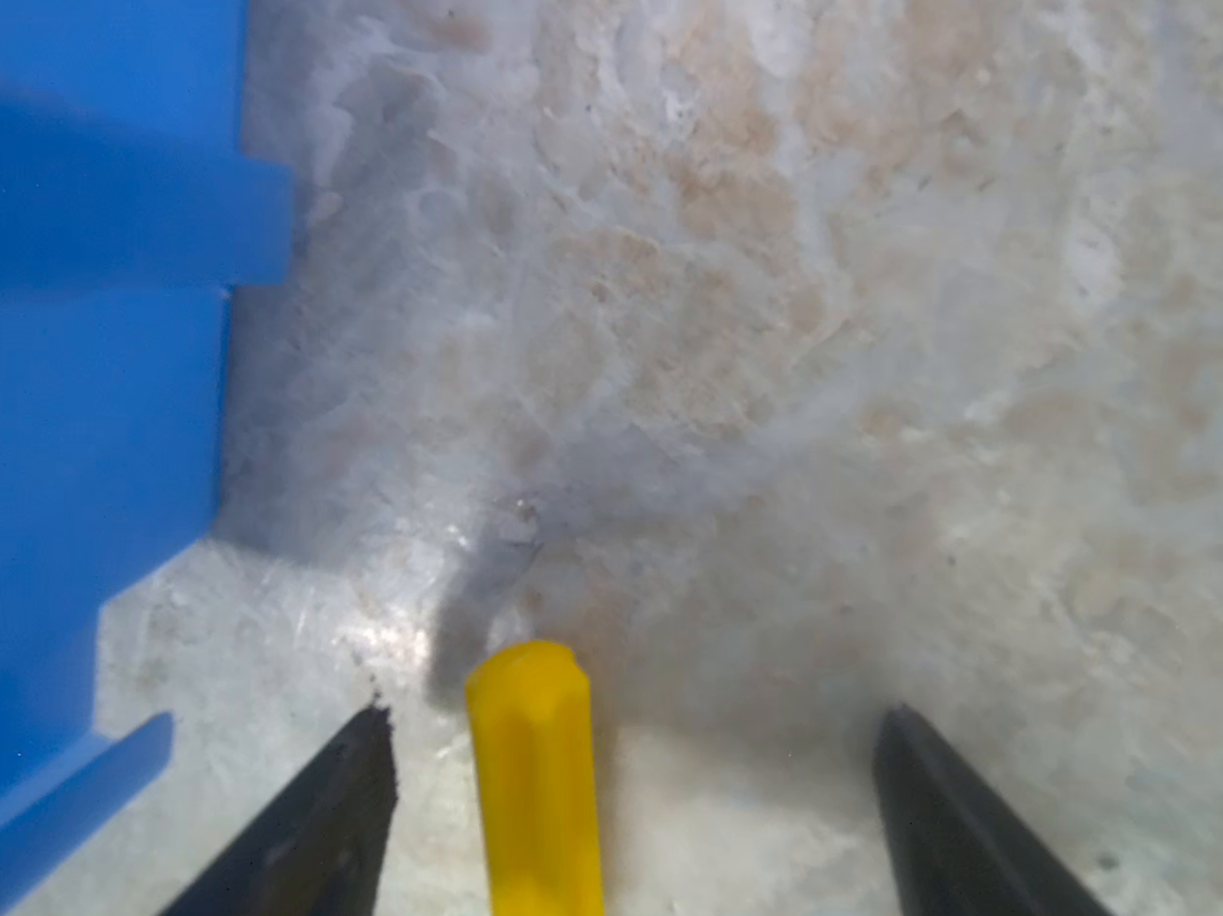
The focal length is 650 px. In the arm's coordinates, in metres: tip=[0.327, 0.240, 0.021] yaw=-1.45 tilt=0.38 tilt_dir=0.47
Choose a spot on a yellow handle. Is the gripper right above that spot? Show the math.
Yellow handle: pixel (535, 799)
Spot straight below the gripper: (640, 707)
Offset right in the picture ~ -0.014 m
Offset up in the picture ~ -0.005 m
Picture right, in the arm's axes = (cos(yaw), sin(yaw)) = (cos(-1.45), sin(-1.45)) = (0.121, -0.993)
Picture up, in the arm's axes = (-sin(yaw), cos(yaw)) = (0.993, 0.121)
Move = offset right * picture right + offset up * picture up = -0.014 * (0.121, -0.993) + (-0.005) * (0.993, 0.121) = (-0.007, 0.013) m
Goal = tip + move = (0.327, 0.240) + (-0.007, 0.013) = (0.320, 0.253) m
Length of the move = sqrt((-0.007)**2 + 0.013**2) = 0.015 m
Lined up (within 0.02 m)? 0.015 < 0.02, so yes
